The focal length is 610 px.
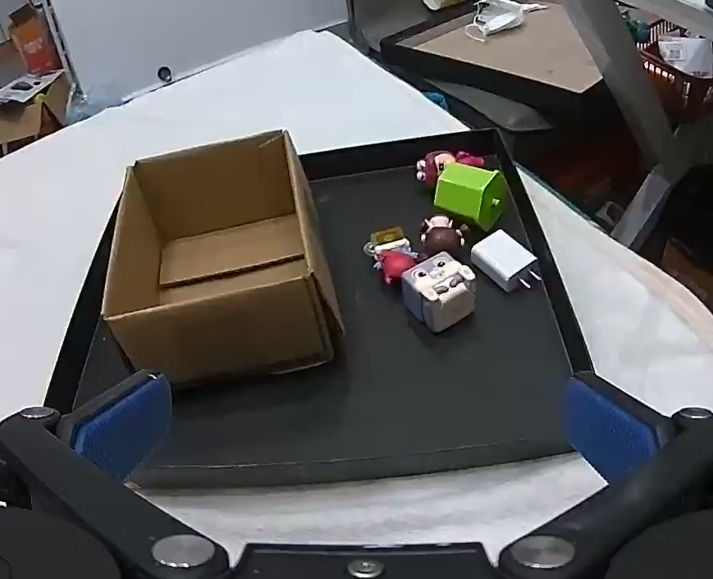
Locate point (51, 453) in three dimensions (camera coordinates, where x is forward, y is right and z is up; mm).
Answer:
(75, -42, -23)

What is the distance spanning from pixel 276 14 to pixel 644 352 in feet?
5.634

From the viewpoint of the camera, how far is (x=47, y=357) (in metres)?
0.520

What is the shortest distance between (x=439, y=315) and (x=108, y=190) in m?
0.456

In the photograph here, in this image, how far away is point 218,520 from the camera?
39.1 centimetres

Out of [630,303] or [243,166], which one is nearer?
[630,303]

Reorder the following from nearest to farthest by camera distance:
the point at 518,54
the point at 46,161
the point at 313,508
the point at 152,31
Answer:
the point at 313,508 < the point at 46,161 < the point at 518,54 < the point at 152,31

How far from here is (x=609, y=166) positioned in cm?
91.3

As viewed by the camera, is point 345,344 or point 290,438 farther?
point 345,344

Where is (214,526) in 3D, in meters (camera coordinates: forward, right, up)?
(0.389, -0.096, -0.163)

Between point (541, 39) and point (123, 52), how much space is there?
1297 mm

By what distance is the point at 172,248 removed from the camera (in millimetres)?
573

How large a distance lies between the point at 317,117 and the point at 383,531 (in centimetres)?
52.7

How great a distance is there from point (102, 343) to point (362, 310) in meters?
0.235

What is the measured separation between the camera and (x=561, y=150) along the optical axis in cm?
83.3

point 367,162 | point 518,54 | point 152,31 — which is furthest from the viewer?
point 152,31

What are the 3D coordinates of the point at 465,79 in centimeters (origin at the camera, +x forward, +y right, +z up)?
(77.7, 14.6, 27.9)

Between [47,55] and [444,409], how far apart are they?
2230 mm

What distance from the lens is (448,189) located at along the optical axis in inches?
21.22

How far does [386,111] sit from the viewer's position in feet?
2.387

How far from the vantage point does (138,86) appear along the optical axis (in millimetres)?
1734

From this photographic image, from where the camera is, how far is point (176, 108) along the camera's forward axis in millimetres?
819

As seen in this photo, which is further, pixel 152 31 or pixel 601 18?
pixel 152 31
